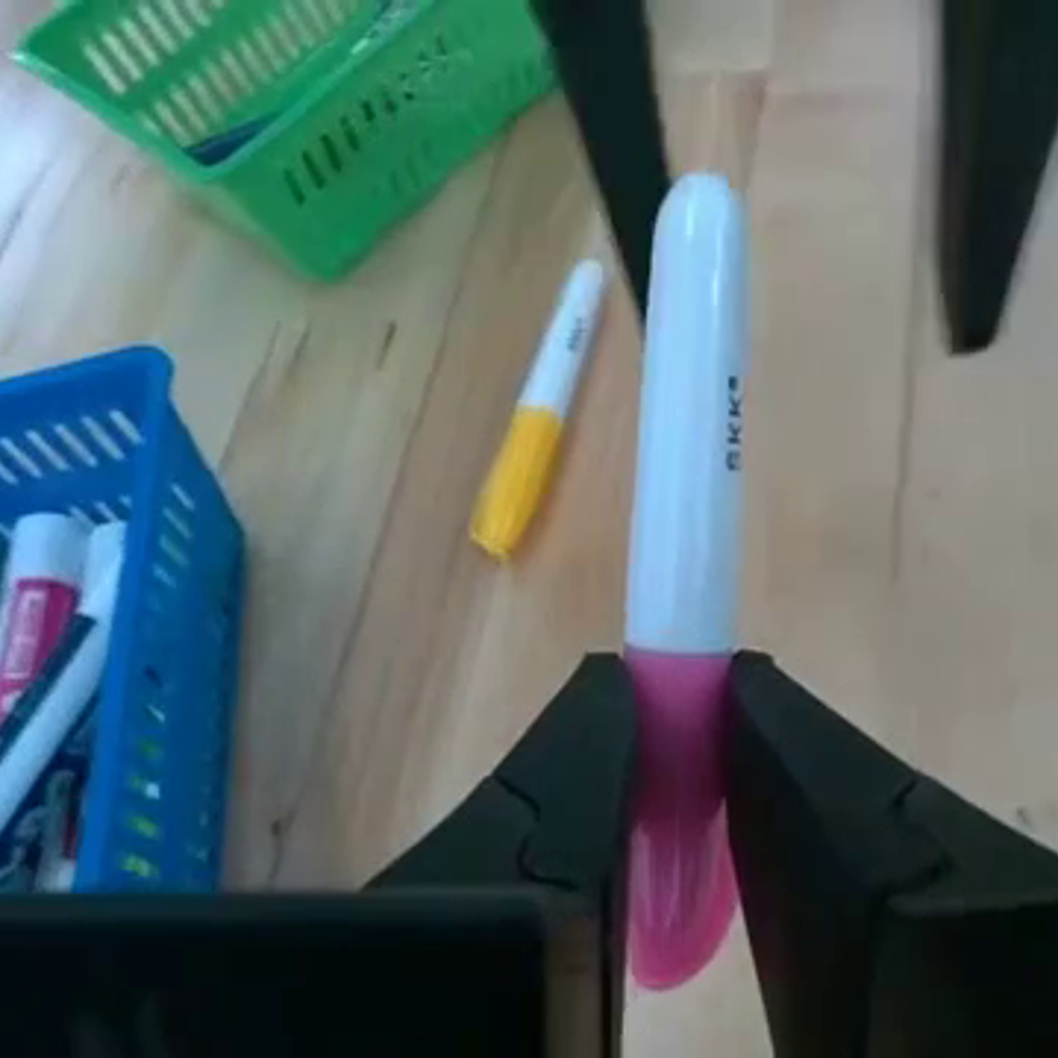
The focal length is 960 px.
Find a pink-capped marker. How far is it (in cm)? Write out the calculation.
Position in the image: (689, 465)
Edges: (677, 983), (691, 175)
Span in the image = sqrt((691 - 677)^2 + (983 - 175)^2) = 808 px
Real span ≈ 8.7 cm
Depth = focal length * real span / span in the image = 960 * 8.7 / 808 = 10.3 cm
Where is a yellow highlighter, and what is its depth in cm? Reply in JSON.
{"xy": [524, 456], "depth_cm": 22.5}
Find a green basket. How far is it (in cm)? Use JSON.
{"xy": [374, 83], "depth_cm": 24.7}
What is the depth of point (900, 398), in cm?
22.3
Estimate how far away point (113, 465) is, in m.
0.220
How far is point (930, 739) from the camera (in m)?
0.186
